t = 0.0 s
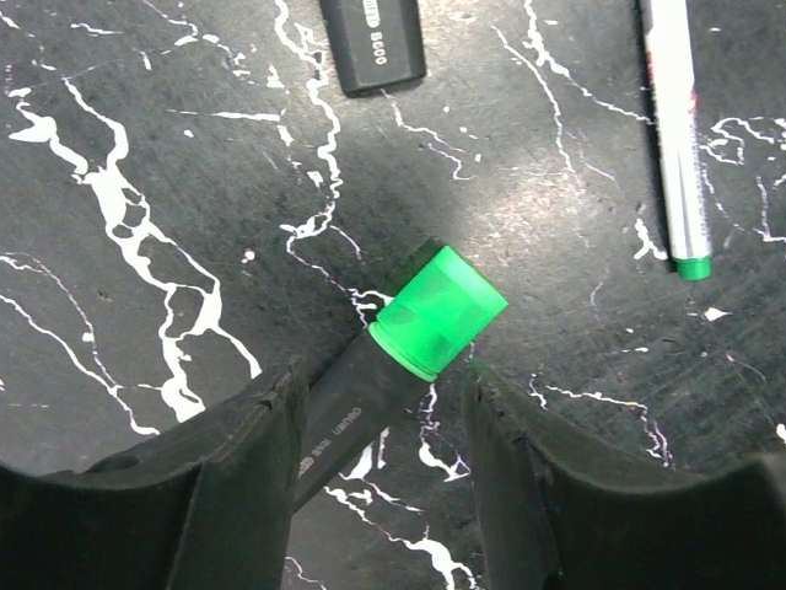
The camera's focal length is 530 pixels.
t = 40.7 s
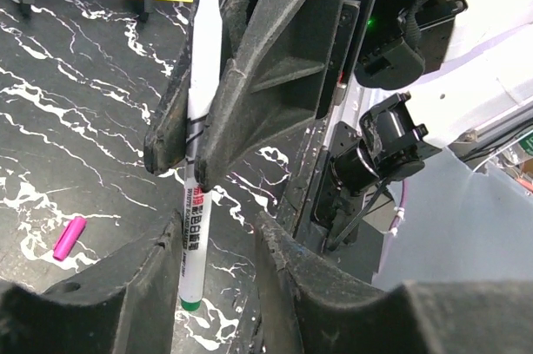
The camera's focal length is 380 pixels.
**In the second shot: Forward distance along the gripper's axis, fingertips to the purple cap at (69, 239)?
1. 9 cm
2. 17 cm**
1

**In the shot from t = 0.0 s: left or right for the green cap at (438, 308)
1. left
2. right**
2

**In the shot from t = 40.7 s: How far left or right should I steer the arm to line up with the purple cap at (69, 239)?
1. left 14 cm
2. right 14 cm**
1

